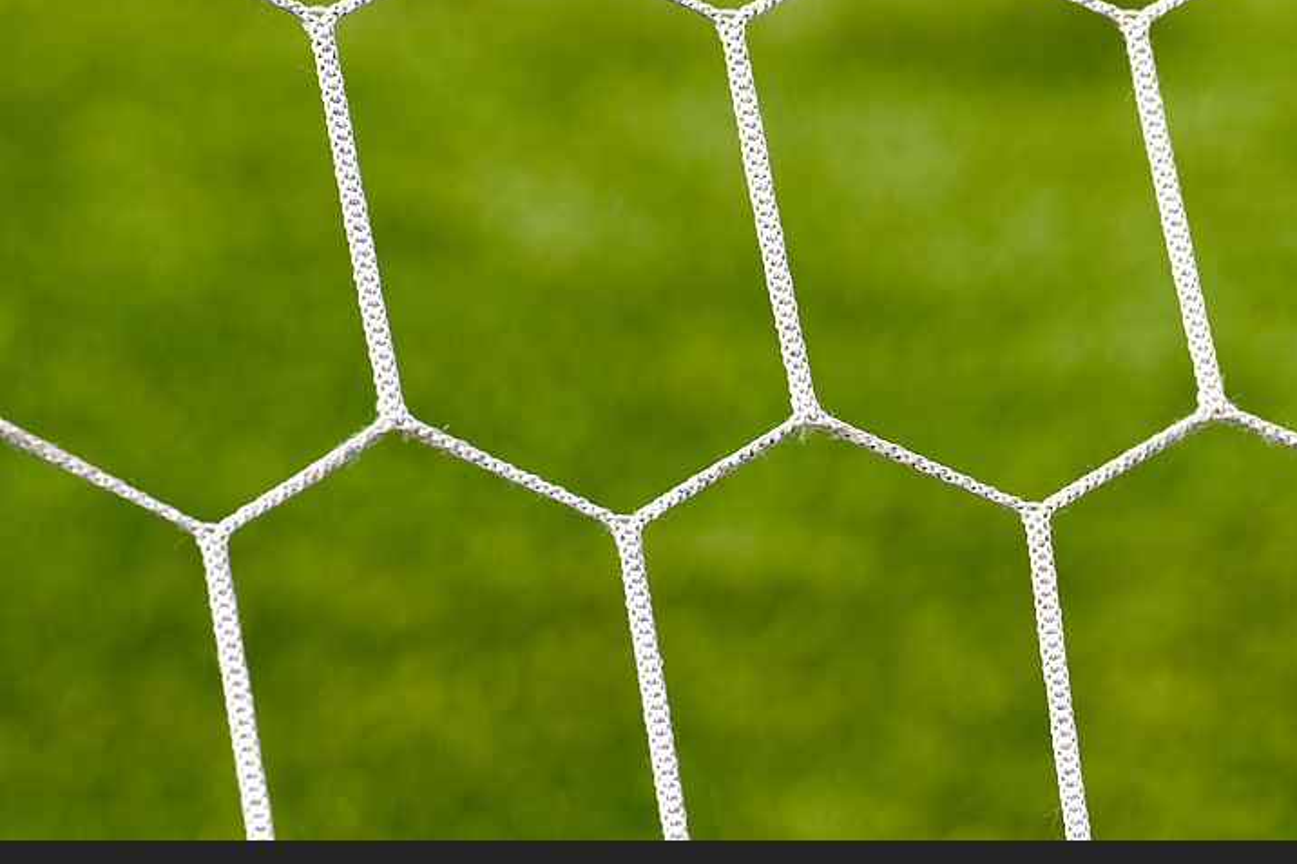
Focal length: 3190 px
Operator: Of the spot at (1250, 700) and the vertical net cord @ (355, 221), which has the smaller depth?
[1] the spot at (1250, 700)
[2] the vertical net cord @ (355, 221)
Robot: [2]
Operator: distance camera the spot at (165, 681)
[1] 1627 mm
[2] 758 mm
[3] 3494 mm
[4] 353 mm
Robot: [2]
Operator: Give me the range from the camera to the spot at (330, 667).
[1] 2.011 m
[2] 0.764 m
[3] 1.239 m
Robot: [2]
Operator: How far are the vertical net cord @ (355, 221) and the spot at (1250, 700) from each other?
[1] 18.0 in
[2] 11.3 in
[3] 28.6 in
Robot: [2]
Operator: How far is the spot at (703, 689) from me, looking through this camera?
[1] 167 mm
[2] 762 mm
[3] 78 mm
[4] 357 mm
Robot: [2]
